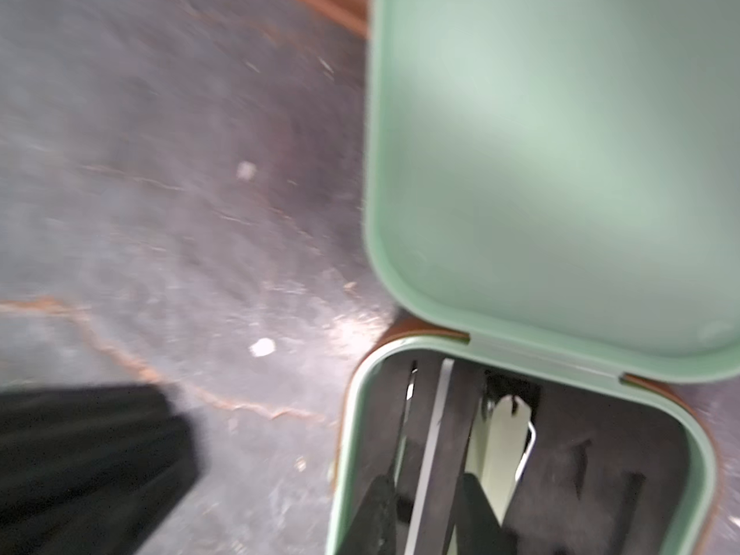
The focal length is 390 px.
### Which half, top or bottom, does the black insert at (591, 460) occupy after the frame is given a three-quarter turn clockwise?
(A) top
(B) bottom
(A)

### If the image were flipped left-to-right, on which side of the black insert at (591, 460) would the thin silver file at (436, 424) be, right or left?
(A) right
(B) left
(A)

